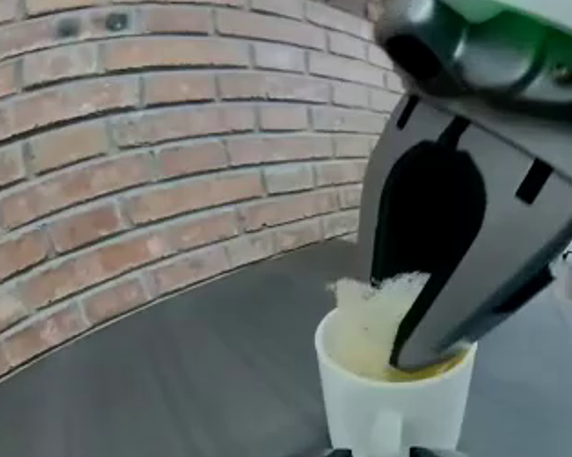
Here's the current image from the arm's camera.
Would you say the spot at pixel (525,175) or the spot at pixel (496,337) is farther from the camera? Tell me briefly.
The spot at pixel (496,337), by depth.
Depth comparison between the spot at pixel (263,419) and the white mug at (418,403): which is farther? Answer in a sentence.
The spot at pixel (263,419), it's more distant.
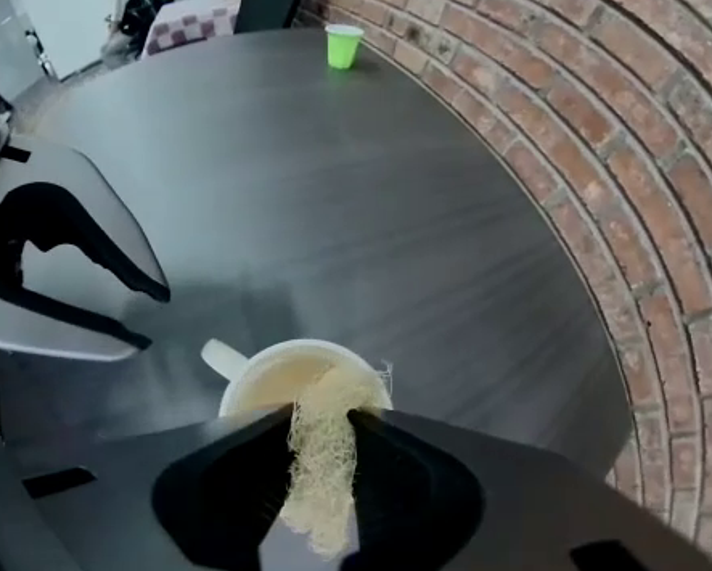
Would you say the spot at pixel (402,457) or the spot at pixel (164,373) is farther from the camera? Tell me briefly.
The spot at pixel (164,373), by depth.
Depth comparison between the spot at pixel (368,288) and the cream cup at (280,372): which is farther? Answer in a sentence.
The spot at pixel (368,288), it's more distant.
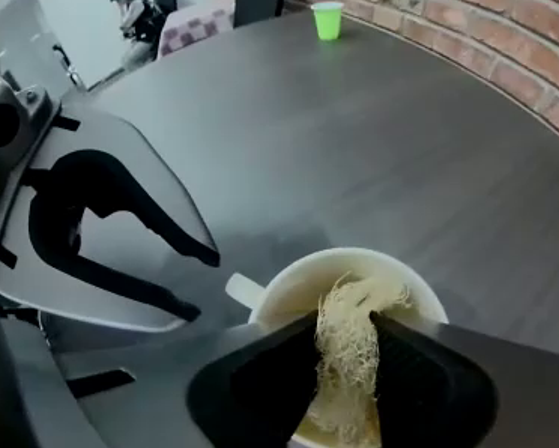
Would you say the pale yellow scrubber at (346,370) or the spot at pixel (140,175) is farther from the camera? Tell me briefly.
The spot at pixel (140,175), by depth.
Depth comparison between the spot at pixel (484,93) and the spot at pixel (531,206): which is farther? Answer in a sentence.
The spot at pixel (484,93), it's more distant.
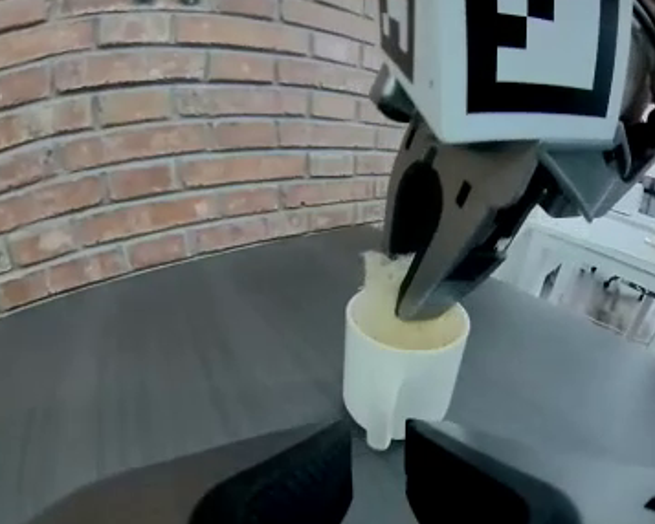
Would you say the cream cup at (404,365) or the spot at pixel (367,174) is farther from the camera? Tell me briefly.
The spot at pixel (367,174), by depth.
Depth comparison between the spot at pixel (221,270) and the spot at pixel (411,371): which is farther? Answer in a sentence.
The spot at pixel (221,270), it's more distant.
